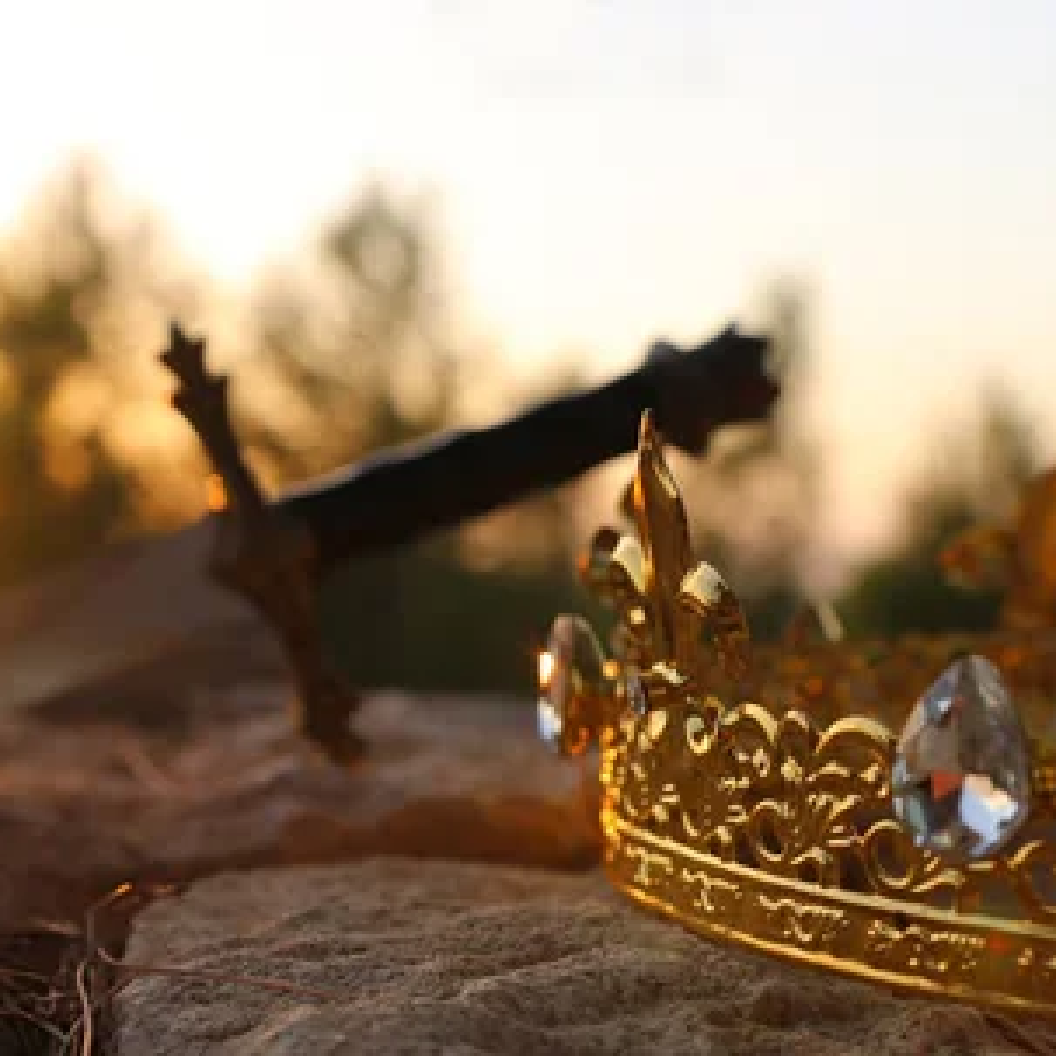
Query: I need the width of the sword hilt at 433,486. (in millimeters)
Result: roughly 147 mm
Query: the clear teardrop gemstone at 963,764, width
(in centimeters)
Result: roughly 2.3 cm
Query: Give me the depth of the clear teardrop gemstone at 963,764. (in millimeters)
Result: roughly 408 mm
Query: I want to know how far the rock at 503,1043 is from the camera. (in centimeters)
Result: roughly 39.4 cm
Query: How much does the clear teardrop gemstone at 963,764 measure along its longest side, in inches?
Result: roughly 1.4 in
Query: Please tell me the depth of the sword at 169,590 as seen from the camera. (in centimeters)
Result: roughly 67.5 cm
